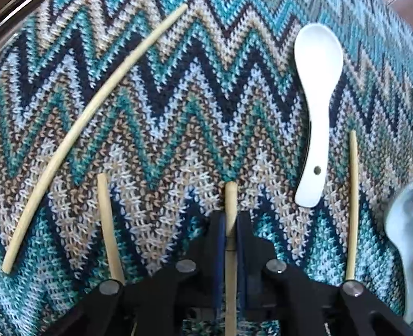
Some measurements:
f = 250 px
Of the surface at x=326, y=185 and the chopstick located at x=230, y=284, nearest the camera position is the chopstick located at x=230, y=284.
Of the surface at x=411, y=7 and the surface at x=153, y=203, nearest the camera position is the surface at x=153, y=203.
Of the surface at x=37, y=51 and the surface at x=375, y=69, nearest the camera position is the surface at x=37, y=51.
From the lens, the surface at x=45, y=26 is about 0.115 m away.
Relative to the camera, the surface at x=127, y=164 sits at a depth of 0.119 m.
